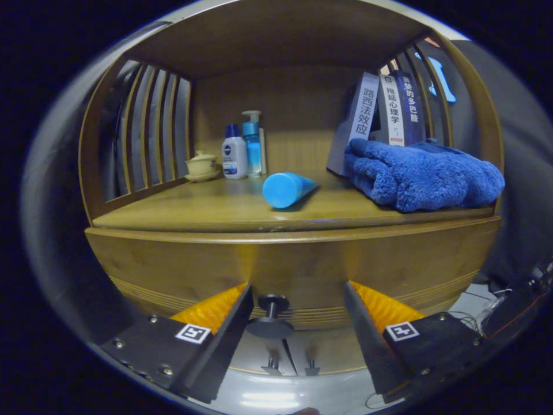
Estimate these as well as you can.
**Question:** Along the viewing direction, how far away is the counter seen at (x=227, y=210)?
**Answer:** approx. 17.5cm

**Question:** Let me know the depth of the cabinet seen at (x=296, y=259).
**Answer:** approx. 12.6cm

**Question:** camera to the deep-blue fluffy towel seen at (x=423, y=175) longer than camera to the light-blue tube seen at (x=286, y=189)? Return a boolean.
**Answer:** false

